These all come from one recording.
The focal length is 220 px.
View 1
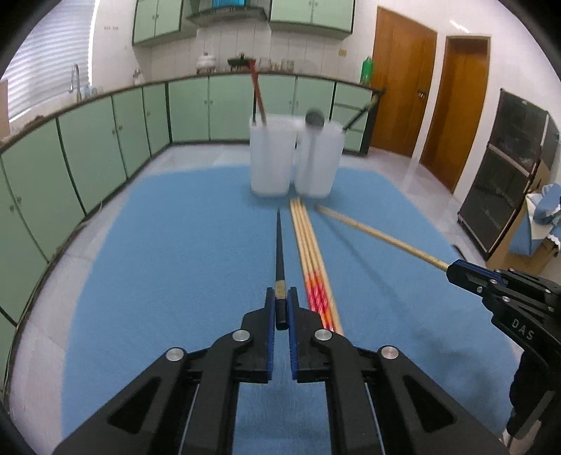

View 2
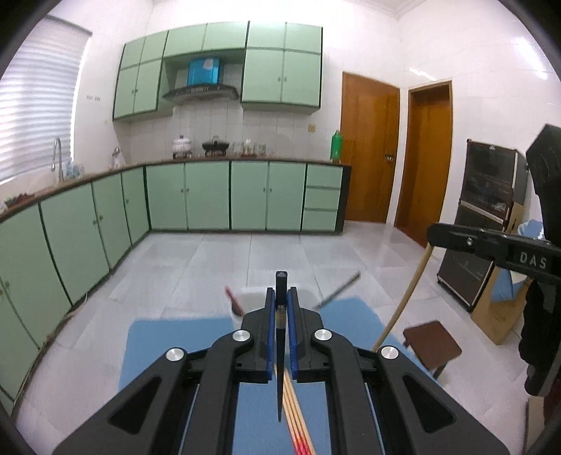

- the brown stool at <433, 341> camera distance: 25.8 in
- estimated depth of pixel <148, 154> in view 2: 85.9 in
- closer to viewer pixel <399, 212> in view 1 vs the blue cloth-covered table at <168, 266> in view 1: the blue cloth-covered table at <168, 266> in view 1
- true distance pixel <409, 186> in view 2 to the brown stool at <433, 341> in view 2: 94.7 in
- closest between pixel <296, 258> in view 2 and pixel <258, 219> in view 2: pixel <296, 258> in view 2
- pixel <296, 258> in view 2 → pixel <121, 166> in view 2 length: 86.1 in
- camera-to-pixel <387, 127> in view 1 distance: 87.3 in
